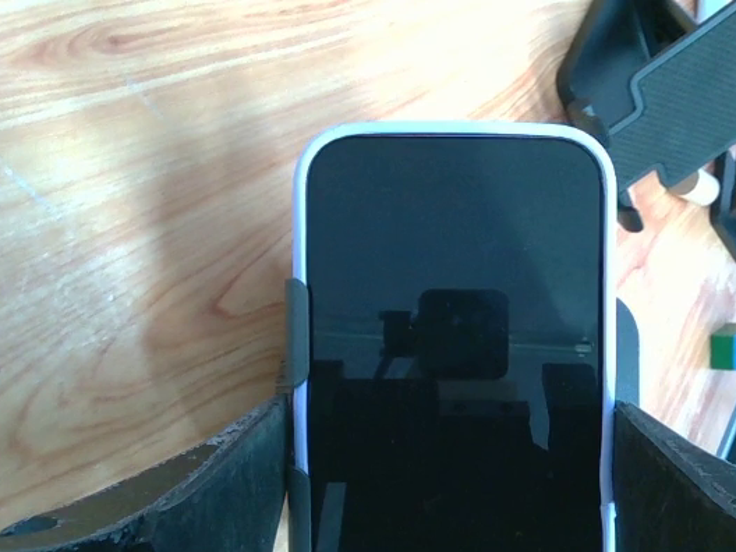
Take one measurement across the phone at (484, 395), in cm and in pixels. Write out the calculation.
True size ≈ 7.5 cm
Endpoints: (294, 395), (612, 395)
Size in the image = 612 - 294 = 318 px
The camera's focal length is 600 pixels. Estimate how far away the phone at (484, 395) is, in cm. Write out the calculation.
Distance from the camera = focal length * true size / size in the image = 600 * 7.5 / 318 = 14.2 cm
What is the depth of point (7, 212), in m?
0.126
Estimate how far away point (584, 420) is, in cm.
14.3
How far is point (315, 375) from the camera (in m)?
0.142
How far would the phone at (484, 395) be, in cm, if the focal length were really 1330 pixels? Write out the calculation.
Distance from the camera = focal length * true size / size in the image = 1330 * 7.5 / 318 = 31.4 cm
